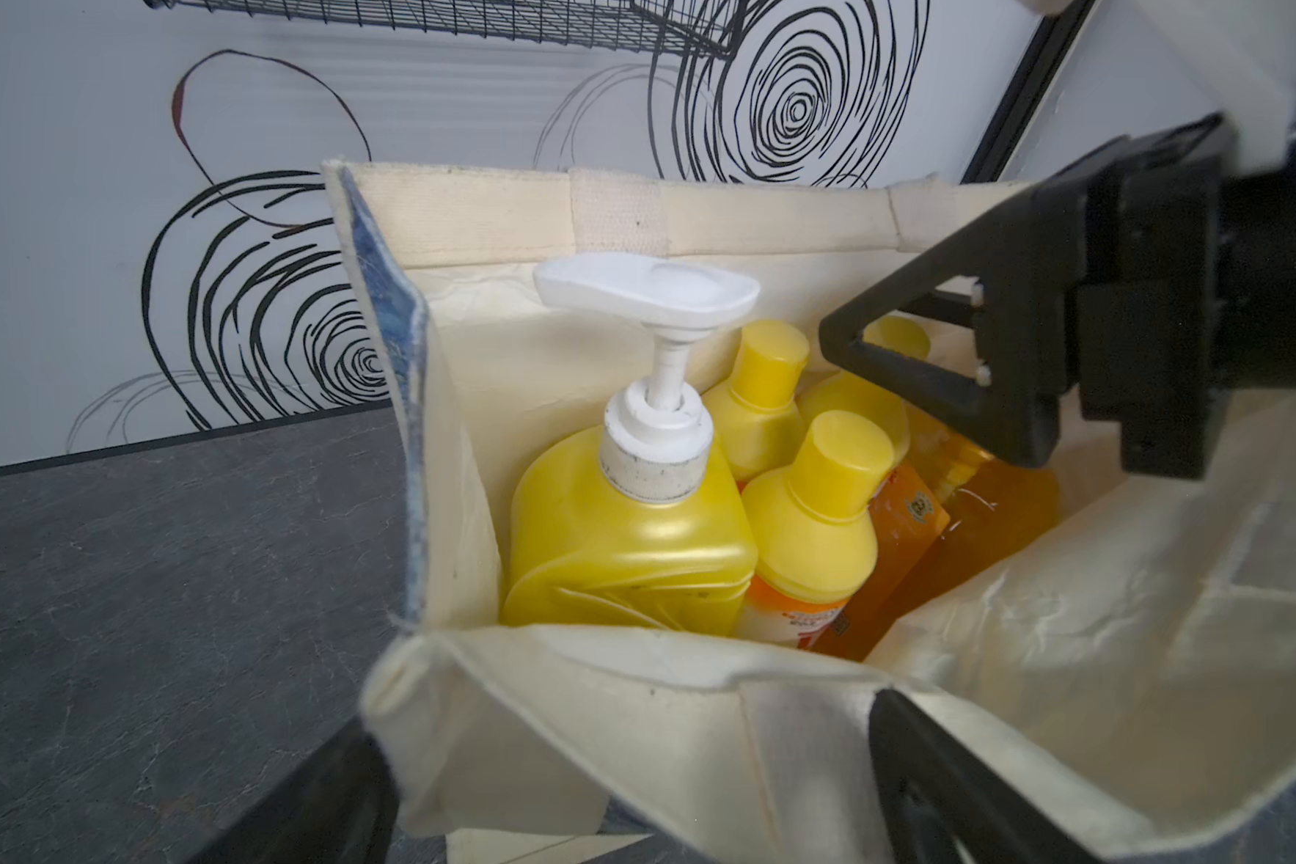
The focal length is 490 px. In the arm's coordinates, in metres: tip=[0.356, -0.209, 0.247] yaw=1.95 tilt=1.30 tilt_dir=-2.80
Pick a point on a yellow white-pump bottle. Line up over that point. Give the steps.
Yellow white-pump bottle: pixel (623, 518)
Spot straight below the gripper: below the picture
Offset right in the picture ≈ -0.001 m
Offset up in the picture ≈ 0.061 m
Picture right, in the arm's axes = (cos(yaw), sin(yaw)) = (cos(1.95), sin(1.95)) = (-0.370, 0.929)
Picture up, in the arm's axes = (-sin(yaw), cos(yaw)) = (-0.929, -0.370)
Move = offset right · picture right + offset up · picture up = -0.001 · (-0.370, 0.929) + 0.061 · (-0.929, -0.370) = (-0.056, -0.023) m
Target = tip + move = (0.356, -0.209) + (-0.056, -0.023) = (0.300, -0.232) m
Distance to move = √((-0.056)² + (-0.023)²) = 0.061 m
Lined up already (within 0.02 m)? 0.061 ≥ 0.02, so no
